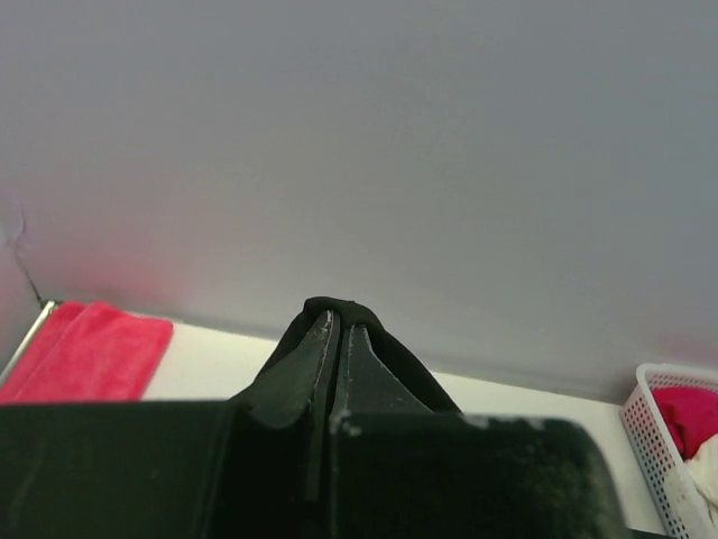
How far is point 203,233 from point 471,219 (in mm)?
325

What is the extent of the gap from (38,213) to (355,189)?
0.390m

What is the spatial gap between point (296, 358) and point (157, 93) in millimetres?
399

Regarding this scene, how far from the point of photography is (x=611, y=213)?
49.7 cm

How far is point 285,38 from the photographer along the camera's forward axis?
367 mm

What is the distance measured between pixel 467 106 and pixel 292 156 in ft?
0.588

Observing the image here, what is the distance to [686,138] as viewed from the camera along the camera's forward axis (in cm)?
42.2

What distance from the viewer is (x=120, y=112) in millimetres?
424

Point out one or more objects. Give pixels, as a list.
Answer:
- black cloth [387,359]

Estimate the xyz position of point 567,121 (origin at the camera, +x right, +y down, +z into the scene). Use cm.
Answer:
(20.0, -14.5, 41.5)

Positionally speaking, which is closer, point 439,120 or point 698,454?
point 439,120

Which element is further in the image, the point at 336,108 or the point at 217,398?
the point at 217,398

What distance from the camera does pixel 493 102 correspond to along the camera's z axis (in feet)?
1.322

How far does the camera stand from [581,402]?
2.529ft

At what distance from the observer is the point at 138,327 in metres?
0.653

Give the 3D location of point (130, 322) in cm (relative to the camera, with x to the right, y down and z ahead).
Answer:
(-33.7, 7.2, 65.3)

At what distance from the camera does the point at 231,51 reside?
376mm

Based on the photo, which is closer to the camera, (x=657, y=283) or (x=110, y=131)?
(x=110, y=131)
